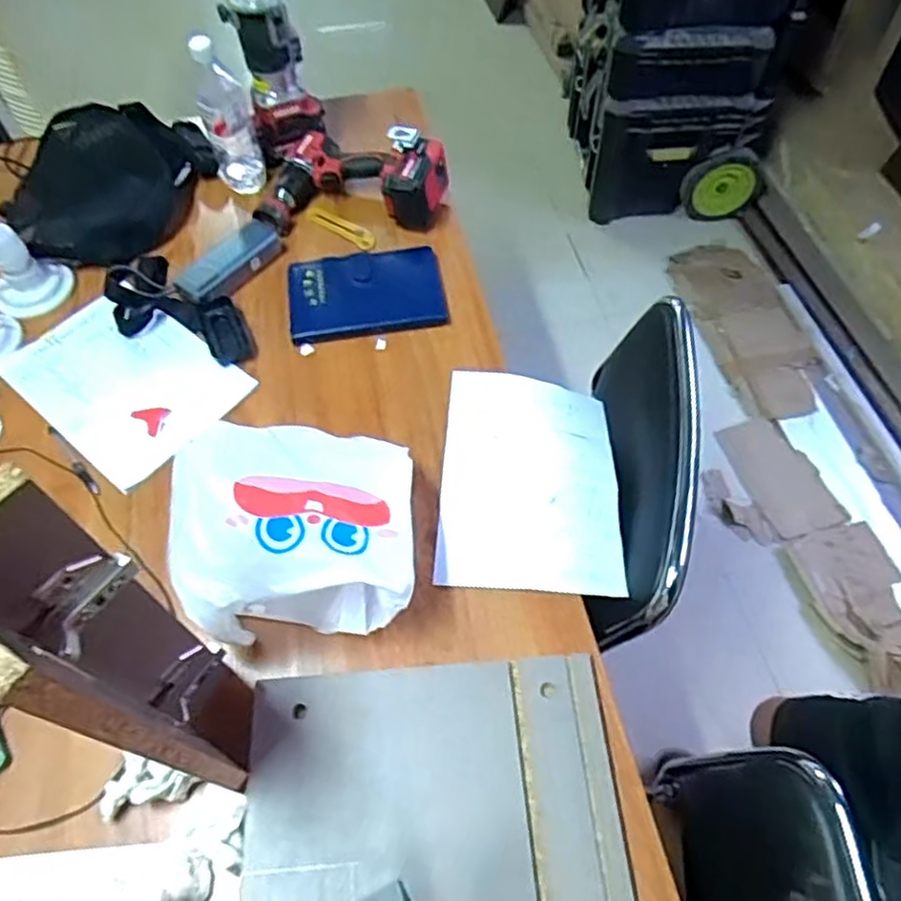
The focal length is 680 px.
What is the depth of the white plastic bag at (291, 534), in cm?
69.5
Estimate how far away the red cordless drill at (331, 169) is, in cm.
102.6
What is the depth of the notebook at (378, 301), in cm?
94.1
